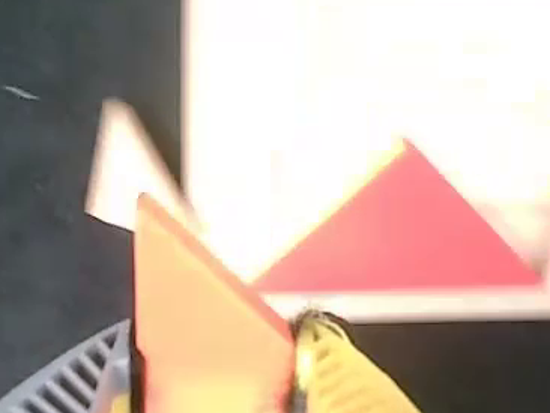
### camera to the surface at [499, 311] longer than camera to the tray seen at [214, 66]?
yes

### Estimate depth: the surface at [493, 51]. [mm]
About 190 mm from the camera.

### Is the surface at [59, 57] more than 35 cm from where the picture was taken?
no

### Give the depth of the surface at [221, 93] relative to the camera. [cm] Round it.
18 cm.

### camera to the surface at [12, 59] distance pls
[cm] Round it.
Estimated at 18 cm.

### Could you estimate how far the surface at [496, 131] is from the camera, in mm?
Its depth is about 198 mm.

